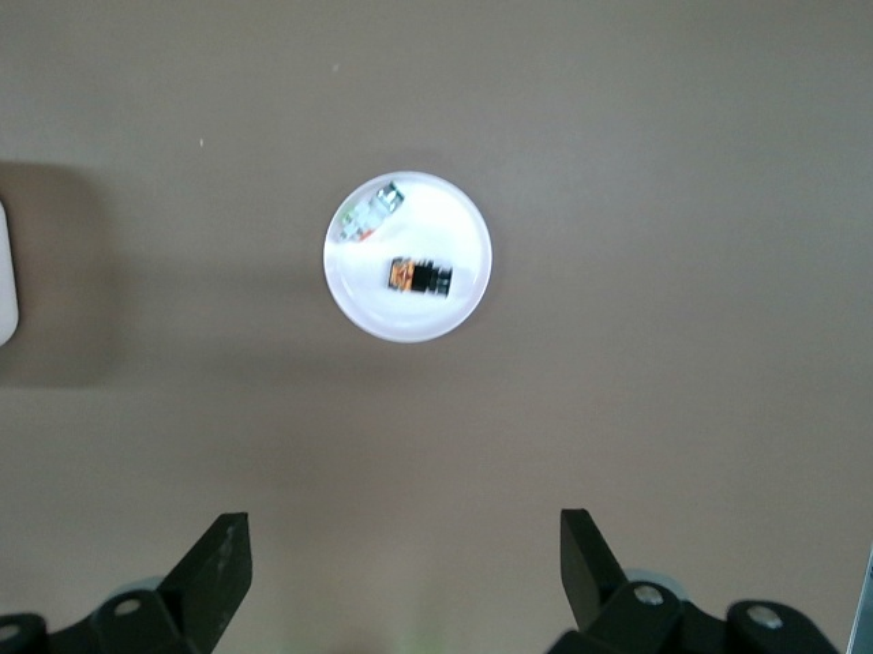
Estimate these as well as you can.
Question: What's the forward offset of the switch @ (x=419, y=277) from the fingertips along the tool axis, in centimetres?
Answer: 43.7 centimetres

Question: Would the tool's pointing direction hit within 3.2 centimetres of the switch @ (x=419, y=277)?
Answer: no

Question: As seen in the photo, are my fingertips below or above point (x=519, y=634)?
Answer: above

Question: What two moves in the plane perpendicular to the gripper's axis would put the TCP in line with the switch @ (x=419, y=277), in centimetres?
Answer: 0.8 centimetres to the left, then 6.8 centimetres up

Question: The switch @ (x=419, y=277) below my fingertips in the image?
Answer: no

